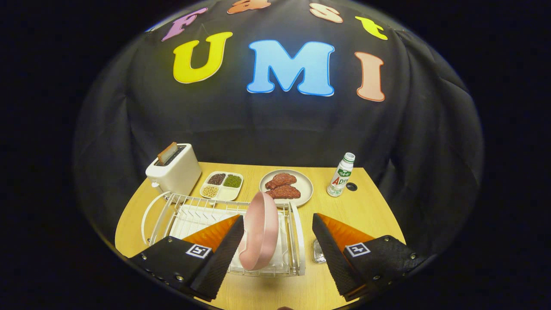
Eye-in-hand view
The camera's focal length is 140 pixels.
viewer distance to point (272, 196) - 454 mm
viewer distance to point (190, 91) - 466 mm
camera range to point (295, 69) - 437 mm
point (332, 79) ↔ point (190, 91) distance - 621 mm
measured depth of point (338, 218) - 405 mm
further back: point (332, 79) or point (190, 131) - point (190, 131)
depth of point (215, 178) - 532 mm
